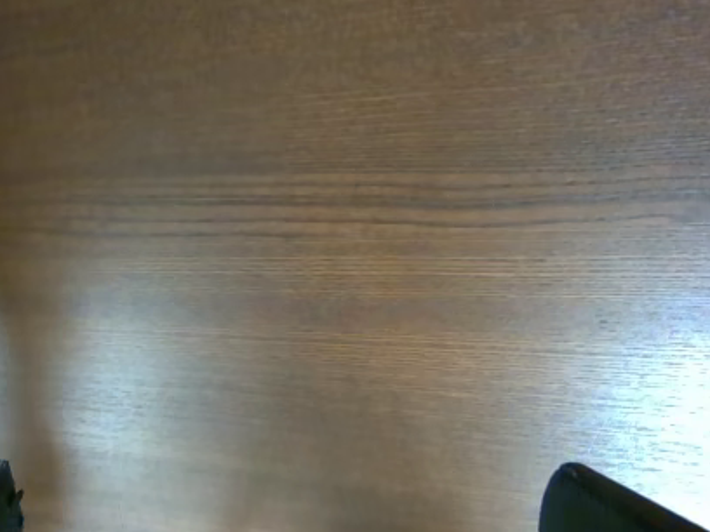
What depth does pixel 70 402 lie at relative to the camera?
407 mm

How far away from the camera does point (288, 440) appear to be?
0.382 metres

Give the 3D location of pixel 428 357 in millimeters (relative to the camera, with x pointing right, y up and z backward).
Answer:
(43, -54, -343)

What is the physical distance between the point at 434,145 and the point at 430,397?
0.151 metres

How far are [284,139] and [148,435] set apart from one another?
0.246 metres

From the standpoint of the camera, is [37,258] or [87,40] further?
[37,258]

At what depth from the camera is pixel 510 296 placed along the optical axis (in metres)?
0.322

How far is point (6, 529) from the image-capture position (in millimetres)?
84

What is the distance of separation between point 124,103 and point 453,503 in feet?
1.070

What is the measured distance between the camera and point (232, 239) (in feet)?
1.111

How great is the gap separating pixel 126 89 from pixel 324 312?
0.579ft

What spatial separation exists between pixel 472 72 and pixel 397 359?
165 millimetres

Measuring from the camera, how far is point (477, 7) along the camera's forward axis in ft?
0.913

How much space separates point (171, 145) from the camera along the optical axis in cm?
32.5

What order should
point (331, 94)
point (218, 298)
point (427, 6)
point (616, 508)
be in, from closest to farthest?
1. point (616, 508)
2. point (427, 6)
3. point (331, 94)
4. point (218, 298)

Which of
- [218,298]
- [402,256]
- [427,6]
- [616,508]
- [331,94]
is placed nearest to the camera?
[616,508]

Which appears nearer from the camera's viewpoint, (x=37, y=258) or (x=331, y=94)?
(x=331, y=94)

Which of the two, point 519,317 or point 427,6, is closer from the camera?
point 427,6

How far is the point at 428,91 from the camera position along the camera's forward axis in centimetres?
29.4

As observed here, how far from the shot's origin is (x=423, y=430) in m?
0.361

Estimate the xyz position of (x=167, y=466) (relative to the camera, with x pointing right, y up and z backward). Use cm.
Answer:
(-14.2, -15.3, -41.1)

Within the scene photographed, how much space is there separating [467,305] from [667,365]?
0.353 feet

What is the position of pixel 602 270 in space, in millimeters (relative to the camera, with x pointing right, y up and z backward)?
(126, -3, -310)
